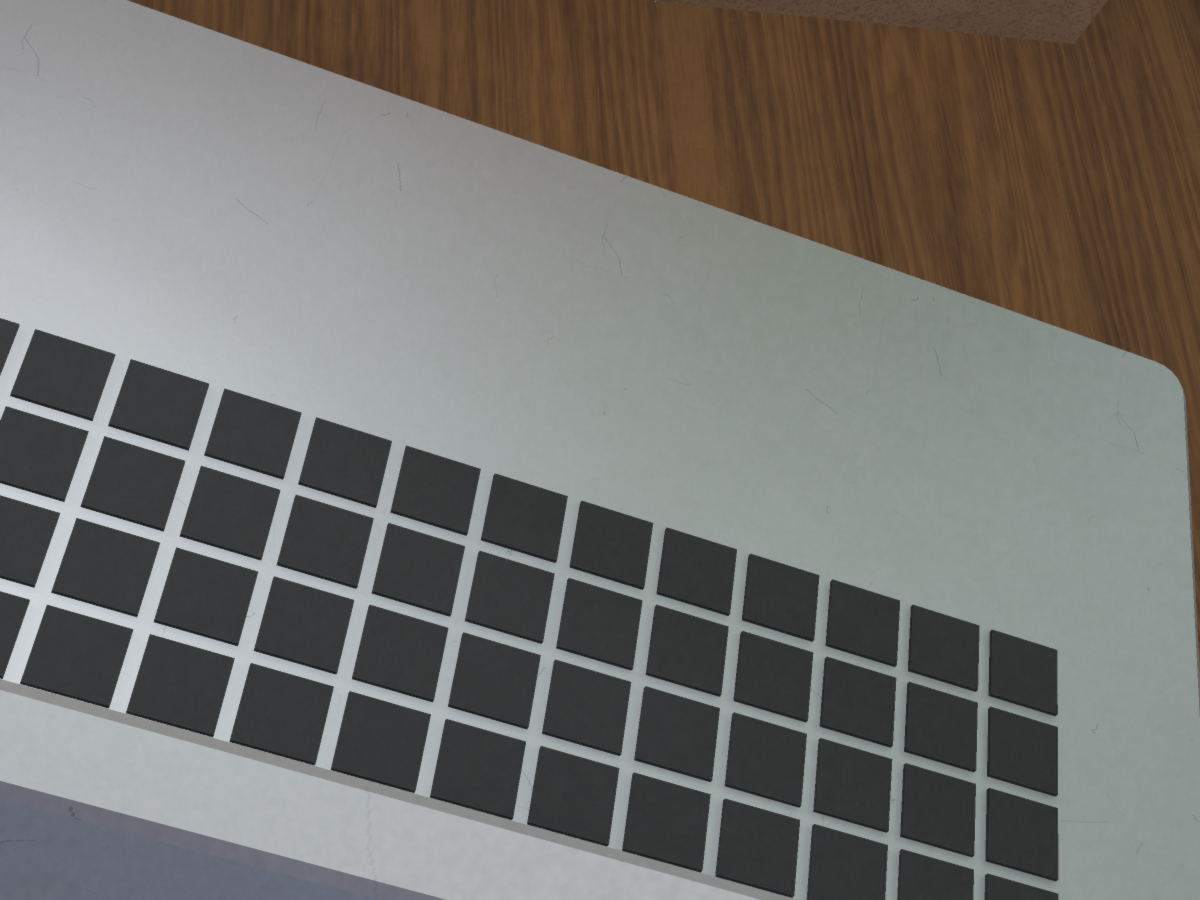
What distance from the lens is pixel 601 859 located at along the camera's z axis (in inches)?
5.79

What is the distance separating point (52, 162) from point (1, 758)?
0.298m

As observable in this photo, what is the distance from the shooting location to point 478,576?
396 mm

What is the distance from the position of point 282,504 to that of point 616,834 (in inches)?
3.56

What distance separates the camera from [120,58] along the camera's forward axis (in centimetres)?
43.5

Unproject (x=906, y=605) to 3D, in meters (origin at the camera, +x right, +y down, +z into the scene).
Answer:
(0.066, 0.033, 0.431)

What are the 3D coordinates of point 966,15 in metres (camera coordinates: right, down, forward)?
(0.101, -0.120, 0.553)

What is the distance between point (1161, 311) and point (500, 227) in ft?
0.615

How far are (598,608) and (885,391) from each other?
0.326ft

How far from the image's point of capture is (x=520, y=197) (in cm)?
45.4

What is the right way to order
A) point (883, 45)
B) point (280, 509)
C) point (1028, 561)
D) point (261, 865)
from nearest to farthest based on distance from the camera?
point (261, 865) < point (280, 509) < point (1028, 561) < point (883, 45)

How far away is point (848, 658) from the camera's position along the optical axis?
41.8cm

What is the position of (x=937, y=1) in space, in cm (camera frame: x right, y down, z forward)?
(9.2, -12.2, 54.5)

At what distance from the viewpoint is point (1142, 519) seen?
468mm

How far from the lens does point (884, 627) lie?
1.392 feet

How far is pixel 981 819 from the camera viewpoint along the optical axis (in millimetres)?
408

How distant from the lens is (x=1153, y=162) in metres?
0.558

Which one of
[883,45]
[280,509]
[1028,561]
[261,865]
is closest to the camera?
[261,865]

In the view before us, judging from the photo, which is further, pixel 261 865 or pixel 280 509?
pixel 280 509

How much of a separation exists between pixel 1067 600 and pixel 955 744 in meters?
0.052

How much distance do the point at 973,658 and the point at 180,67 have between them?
0.214m

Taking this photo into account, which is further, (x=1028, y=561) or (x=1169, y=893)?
(x=1028, y=561)

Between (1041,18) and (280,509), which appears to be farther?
(1041,18)
